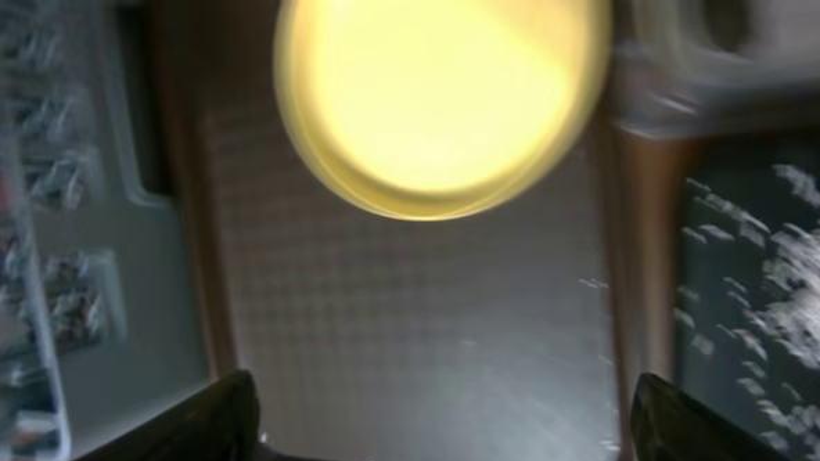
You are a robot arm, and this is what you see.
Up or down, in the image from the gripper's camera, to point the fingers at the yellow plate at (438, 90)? I'd say up.
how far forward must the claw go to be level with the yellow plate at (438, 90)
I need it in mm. That'd be 205 mm.
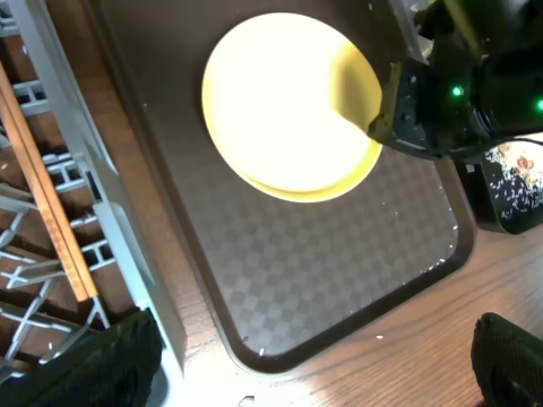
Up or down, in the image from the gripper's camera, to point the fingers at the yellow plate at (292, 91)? I'd say up.
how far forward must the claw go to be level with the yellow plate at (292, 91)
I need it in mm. That'd be 309 mm.
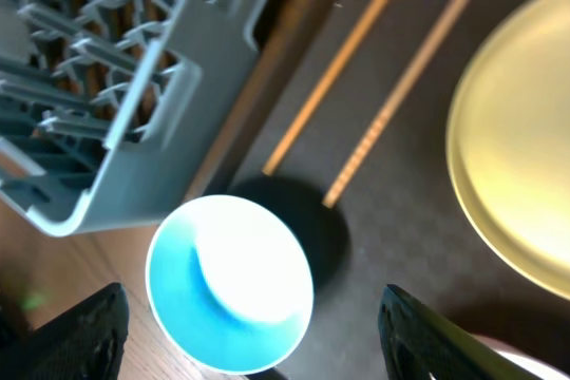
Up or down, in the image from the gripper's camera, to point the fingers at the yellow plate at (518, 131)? I'd say up.
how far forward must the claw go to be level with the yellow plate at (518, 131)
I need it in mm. That'd be 133 mm.
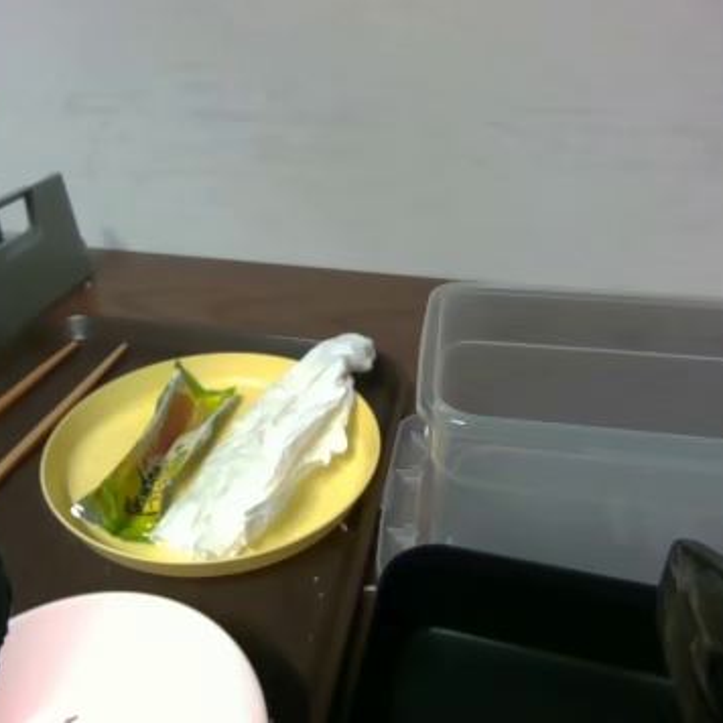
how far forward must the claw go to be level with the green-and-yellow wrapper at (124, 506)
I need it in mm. That'd be 203 mm.
